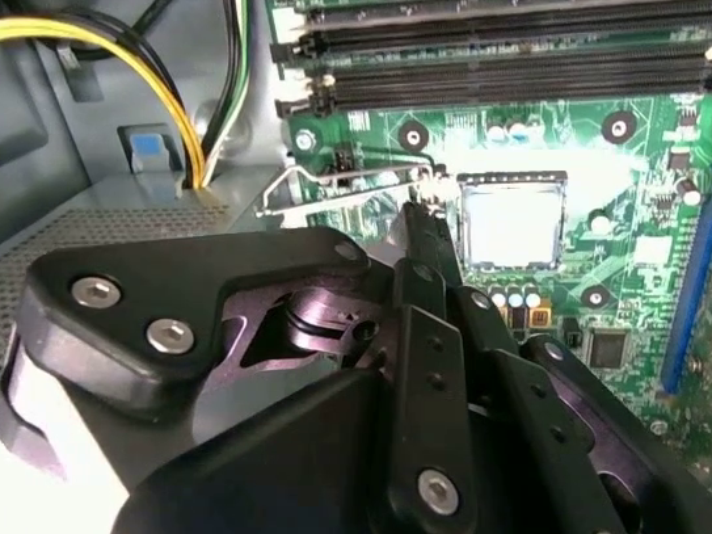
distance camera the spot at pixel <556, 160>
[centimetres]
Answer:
approximately 19.4cm
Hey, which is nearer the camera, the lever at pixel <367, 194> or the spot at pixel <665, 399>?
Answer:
the lever at pixel <367, 194>
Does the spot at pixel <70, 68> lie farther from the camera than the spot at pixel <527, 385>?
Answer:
yes
